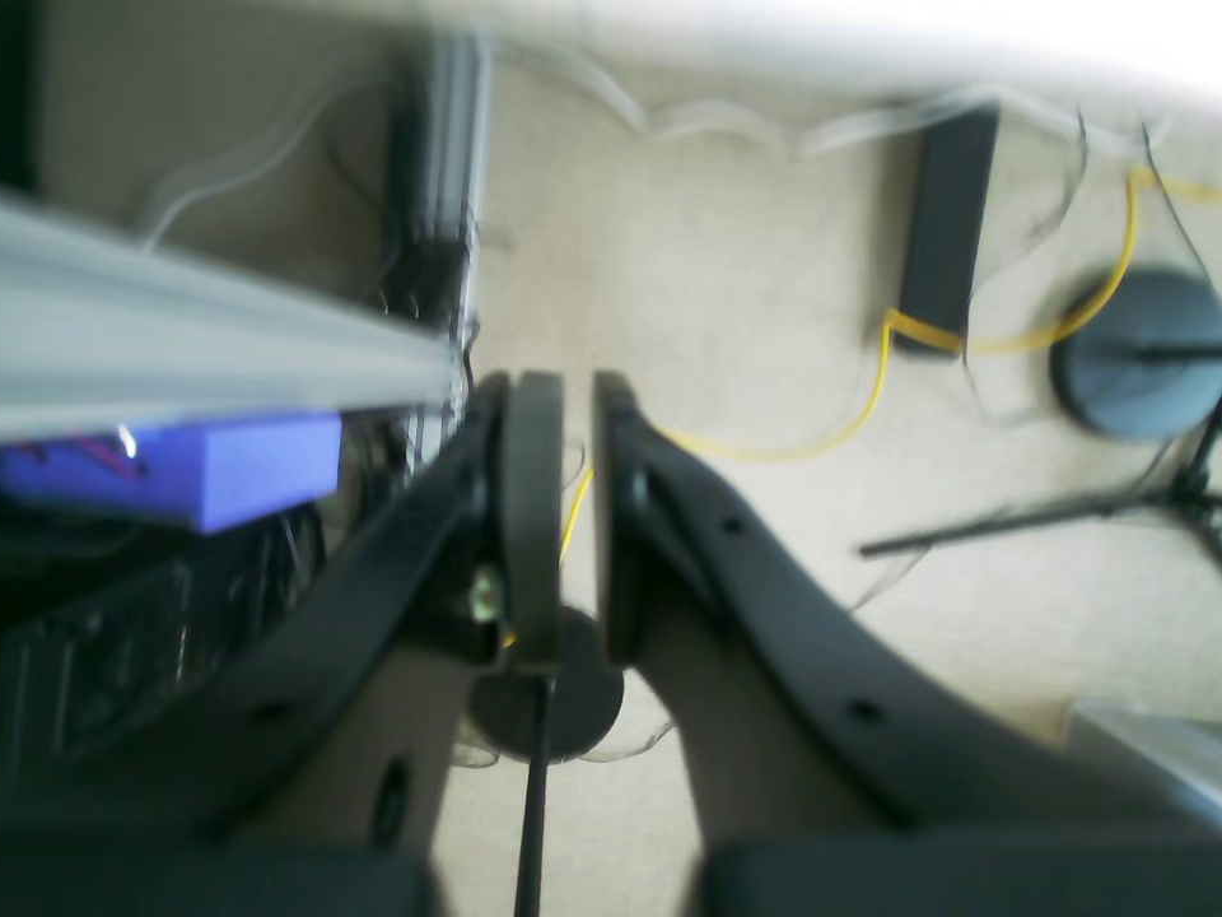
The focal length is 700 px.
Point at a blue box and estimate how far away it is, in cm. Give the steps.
Pixel: (177, 470)
Edge pixels: (153, 428), (160, 521)
Span in the image = √((160 − 153)² + (521 − 428)²) = 93 px
Actual span ≈ 3.4 cm
Depth = focal length × actual span ÷ span in the image = 700 × 3.4 ÷ 93 = 25.6 cm
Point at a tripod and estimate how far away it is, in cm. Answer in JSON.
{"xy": [1193, 494], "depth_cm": 92.9}
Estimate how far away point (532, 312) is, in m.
0.88
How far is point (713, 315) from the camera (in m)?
0.89
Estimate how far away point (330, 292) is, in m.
0.88
